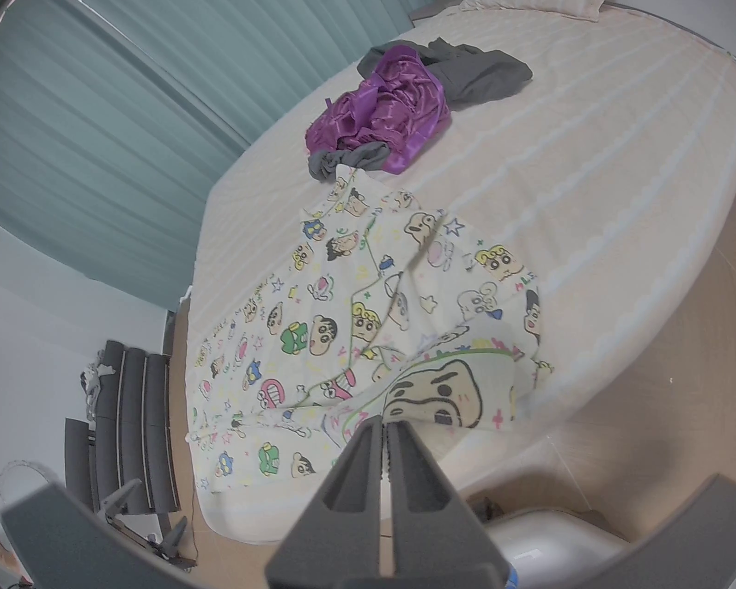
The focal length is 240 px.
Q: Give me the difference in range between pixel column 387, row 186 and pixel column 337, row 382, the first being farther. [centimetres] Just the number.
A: 9.5
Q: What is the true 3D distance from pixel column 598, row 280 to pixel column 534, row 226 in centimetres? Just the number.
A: 8.8
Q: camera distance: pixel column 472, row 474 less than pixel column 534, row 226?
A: yep
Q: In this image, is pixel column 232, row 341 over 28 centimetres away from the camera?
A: yep
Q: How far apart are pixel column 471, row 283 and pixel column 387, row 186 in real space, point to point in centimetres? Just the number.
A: 21.3
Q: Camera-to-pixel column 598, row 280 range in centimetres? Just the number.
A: 16.8
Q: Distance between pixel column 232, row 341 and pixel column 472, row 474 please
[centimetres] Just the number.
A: 44.3
